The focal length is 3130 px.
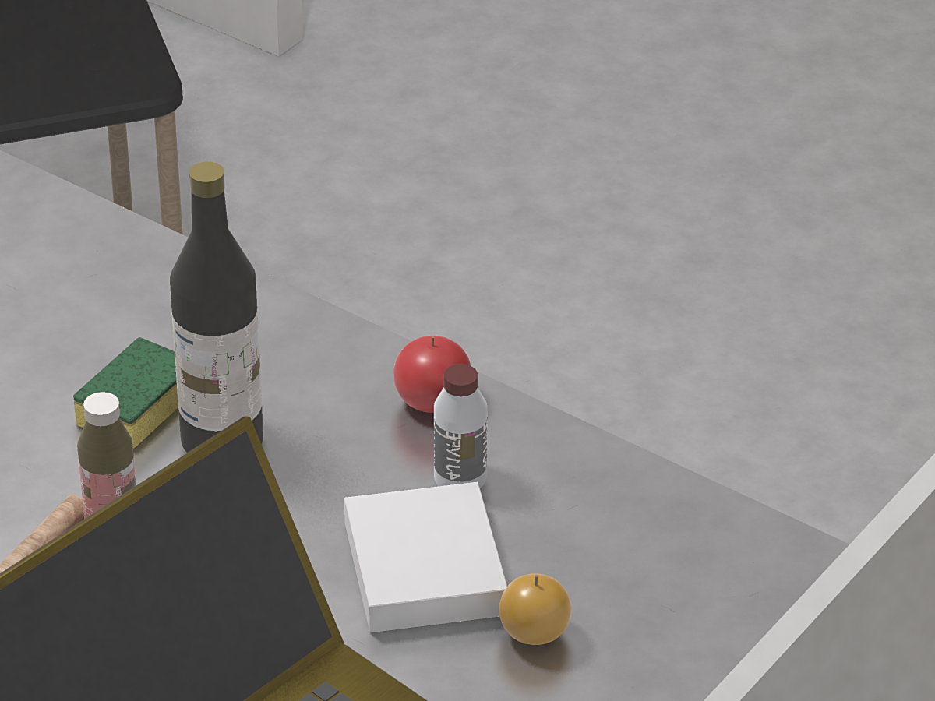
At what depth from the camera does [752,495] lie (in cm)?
419.8

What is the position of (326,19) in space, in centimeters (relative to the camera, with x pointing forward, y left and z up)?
(509.7, 23.0, 53.9)

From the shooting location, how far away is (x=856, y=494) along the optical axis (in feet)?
13.779

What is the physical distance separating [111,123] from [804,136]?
1.236 meters

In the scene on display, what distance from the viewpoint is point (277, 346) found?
2.989m

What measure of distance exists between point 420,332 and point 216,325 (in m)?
1.717

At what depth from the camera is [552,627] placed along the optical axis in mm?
2645

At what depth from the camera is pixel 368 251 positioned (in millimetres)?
4614

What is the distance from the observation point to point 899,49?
16.524 ft

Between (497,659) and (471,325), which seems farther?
(471,325)

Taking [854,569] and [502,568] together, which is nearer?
[854,569]

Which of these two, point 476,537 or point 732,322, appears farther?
point 732,322

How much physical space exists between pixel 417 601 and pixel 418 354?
0.967 ft

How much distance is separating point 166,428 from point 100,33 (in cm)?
144.0

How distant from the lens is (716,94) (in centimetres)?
493.4

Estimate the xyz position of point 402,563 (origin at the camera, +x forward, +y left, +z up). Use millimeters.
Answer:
(2707, 56, -184)

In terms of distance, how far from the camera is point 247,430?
2596 millimetres
